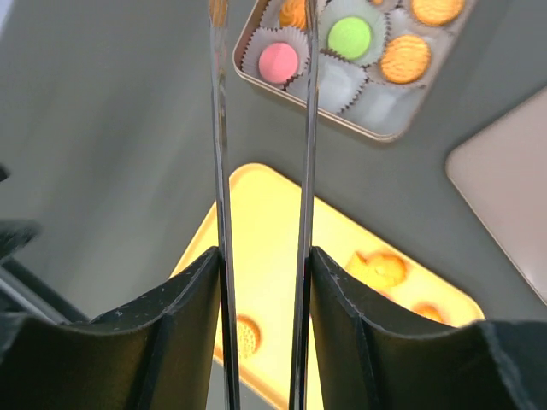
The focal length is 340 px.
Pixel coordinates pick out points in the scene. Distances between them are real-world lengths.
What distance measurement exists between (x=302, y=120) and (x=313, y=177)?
2.58 inches

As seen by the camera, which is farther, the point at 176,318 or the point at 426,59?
the point at 426,59

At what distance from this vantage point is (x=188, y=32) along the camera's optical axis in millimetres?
406

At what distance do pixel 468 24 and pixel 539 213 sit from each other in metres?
0.200

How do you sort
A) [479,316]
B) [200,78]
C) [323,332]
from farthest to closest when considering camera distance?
[200,78] > [479,316] > [323,332]

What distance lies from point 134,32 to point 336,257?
0.376m

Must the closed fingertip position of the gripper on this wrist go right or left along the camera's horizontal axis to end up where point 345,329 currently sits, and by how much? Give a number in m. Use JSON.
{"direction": "right", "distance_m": 0.020}

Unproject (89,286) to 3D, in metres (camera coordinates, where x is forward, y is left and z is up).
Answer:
(0.445, 0.247, -0.105)

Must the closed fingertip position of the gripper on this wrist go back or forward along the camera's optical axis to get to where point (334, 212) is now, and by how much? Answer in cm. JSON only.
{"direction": "forward", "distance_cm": 20.9}

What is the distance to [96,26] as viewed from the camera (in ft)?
1.435

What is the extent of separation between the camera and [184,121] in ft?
1.339

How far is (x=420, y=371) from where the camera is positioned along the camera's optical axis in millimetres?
47

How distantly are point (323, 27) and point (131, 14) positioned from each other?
0.253 metres

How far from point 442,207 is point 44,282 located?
51.8 centimetres

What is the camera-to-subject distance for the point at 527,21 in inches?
12.63

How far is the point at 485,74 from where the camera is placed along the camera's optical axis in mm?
330

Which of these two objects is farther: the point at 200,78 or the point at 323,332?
the point at 200,78

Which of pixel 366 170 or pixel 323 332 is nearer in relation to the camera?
pixel 323 332

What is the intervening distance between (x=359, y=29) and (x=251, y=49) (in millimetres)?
114

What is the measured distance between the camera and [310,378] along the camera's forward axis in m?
0.374

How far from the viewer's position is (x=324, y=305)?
0.105 m

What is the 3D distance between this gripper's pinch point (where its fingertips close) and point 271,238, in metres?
0.233

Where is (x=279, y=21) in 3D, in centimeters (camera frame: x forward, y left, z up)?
(36.3, -0.7, 20.3)

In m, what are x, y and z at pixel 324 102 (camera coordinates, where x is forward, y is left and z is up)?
(0.363, -0.055, 0.115)

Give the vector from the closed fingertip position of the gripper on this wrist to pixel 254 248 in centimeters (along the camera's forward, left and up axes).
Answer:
(23.7, 1.8, -2.7)

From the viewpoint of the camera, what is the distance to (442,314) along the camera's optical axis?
1.110ft

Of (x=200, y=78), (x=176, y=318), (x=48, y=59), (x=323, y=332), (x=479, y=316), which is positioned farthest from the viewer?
(x=48, y=59)
